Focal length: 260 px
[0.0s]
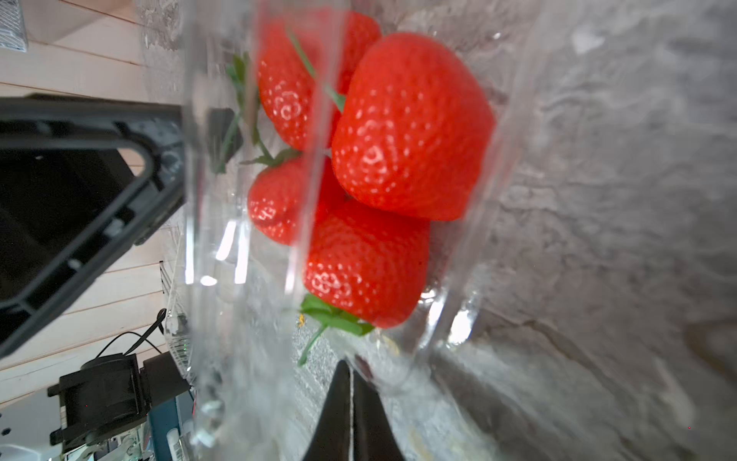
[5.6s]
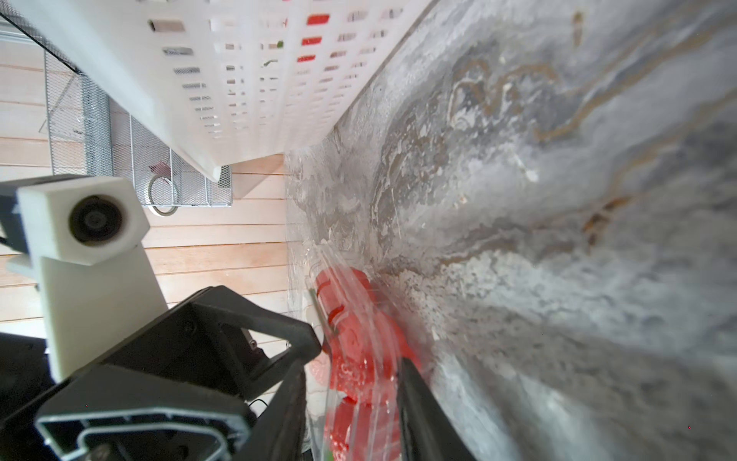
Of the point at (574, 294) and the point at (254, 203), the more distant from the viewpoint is the point at (254, 203).
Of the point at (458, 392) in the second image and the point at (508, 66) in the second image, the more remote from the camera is the point at (458, 392) in the second image.
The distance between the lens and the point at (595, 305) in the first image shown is 6.0 centimetres.
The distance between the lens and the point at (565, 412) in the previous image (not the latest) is 6.7 centimetres.
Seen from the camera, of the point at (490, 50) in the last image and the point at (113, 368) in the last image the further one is the point at (113, 368) in the last image.
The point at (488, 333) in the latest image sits 8.4 centimetres from the camera.
